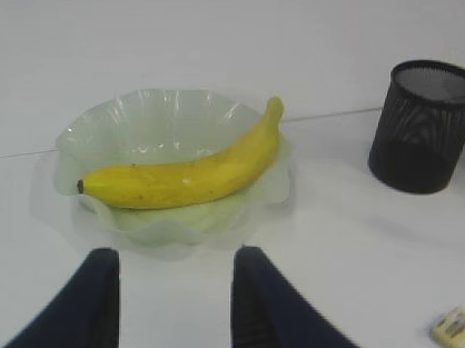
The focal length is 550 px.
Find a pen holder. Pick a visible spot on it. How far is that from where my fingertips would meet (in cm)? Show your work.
Where the fingertips would meet: pixel (175, 286), depth ≈ 12.0 cm
Pen holder: pixel (423, 127), depth ≈ 49.6 cm
Ahead = object depth − fingertip depth = 49.6 − 12.0 = 37.6 cm
Right of the fingertips ≈ 23.0 cm
Down from the fingertips ≈ -4.6 cm
Distance = √(ahead² + right² + down²) = √(37.6² + 23.0² + (-4.6)²) = 44.3 cm
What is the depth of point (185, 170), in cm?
50.5
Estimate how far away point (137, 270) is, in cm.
45.8
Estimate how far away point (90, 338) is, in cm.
8.5
